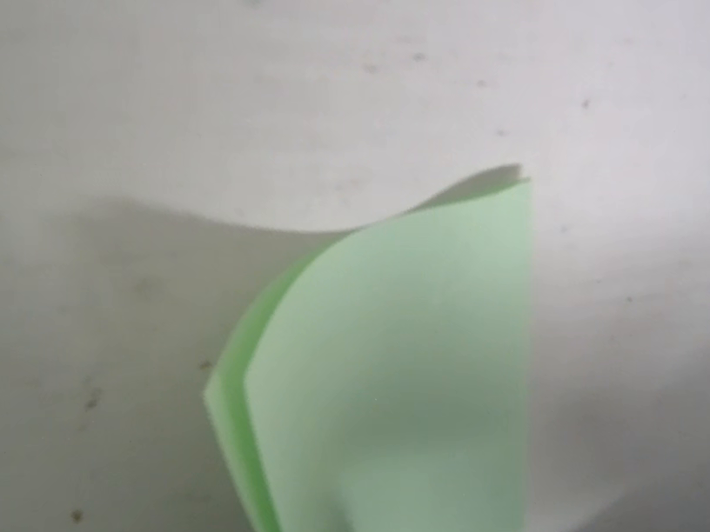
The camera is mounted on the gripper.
Seen from the camera, pixel (175, 282) lies at a depth of 6.7 cm.
From where the picture was taken, the green paper @ (405, 400) is about 9.0 cm away.
Measured from the camera, the farther of pixel (671, 316) and pixel (533, 176) is pixel (671, 316).
Ranking pixel (622, 140) and pixel (501, 510) by depth, the farther comes out as pixel (501, 510).
Pixel (445, 93) has a depth from the camera of 7.3 cm.
